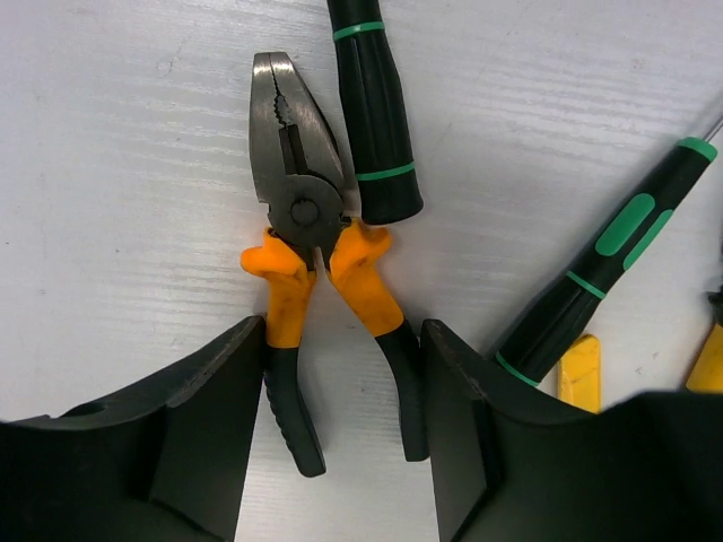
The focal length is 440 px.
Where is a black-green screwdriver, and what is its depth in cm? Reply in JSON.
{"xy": [554, 321], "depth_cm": 13.7}
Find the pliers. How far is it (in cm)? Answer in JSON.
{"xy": [292, 146], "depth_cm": 12.1}
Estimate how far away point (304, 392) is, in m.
0.16
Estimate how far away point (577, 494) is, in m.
0.05
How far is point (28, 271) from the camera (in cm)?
13.9
